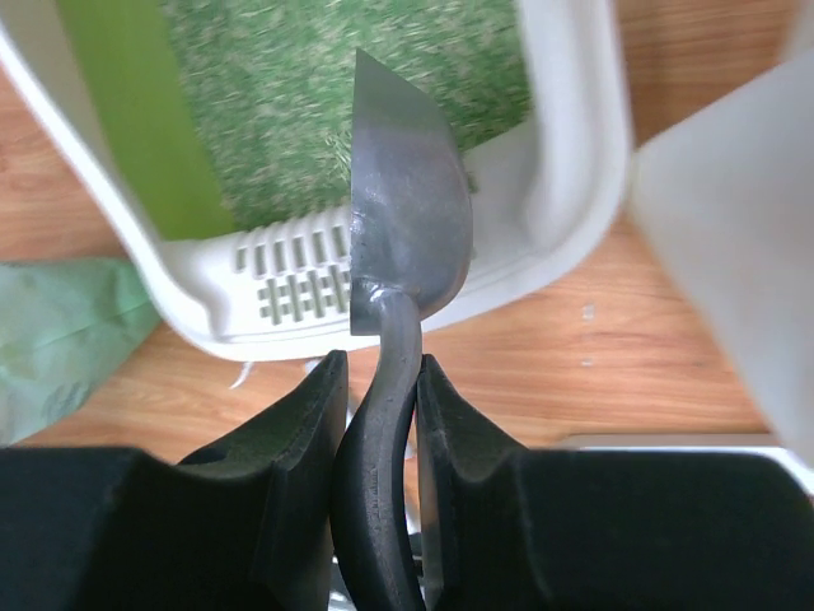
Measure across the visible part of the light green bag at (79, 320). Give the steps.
Physical span ≈ 10.2 cm
Opposite edges: (79, 260), (79, 406)
Span in pixels = 406 − 260 = 146 px
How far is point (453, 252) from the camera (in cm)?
15.0
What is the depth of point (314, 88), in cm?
32.3
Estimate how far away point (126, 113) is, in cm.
30.7
